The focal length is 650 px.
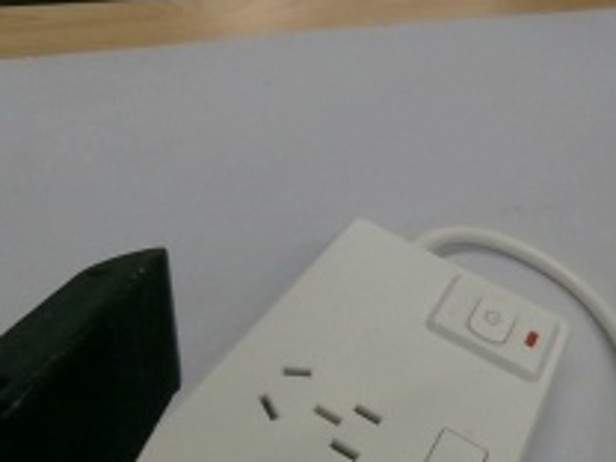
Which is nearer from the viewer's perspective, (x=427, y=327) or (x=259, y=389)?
(x=259, y=389)

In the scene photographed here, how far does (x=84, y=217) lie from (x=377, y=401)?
139mm

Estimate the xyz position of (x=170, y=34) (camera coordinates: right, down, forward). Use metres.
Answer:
(-0.080, -0.116, 0.393)

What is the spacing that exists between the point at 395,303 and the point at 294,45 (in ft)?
0.713

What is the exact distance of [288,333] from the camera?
7.59 inches

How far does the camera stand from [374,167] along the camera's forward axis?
29.8 cm

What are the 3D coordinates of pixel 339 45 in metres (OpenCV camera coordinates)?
(0.019, -0.109, 0.382)

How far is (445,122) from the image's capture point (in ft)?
1.087

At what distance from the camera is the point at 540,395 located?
0.601 feet

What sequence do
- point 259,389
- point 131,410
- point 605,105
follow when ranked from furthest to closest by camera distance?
point 605,105, point 259,389, point 131,410

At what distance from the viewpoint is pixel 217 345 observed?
0.713ft

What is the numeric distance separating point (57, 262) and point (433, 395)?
0.141 m

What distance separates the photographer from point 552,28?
442mm

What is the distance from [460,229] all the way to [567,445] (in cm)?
9.5

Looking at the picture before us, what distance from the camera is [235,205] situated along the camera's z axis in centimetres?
26.9

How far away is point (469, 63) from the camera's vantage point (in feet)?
1.264

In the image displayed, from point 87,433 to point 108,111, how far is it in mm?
252

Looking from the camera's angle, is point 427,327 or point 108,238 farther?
point 108,238

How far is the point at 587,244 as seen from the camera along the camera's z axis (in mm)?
273

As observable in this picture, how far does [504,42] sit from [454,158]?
0.147m

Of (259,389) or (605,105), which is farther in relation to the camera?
(605,105)

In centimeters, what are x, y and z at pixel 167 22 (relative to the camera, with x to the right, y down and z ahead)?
(-8.4, -12.7, 40.4)

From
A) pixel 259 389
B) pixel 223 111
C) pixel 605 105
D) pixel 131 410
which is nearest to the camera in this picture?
pixel 131 410
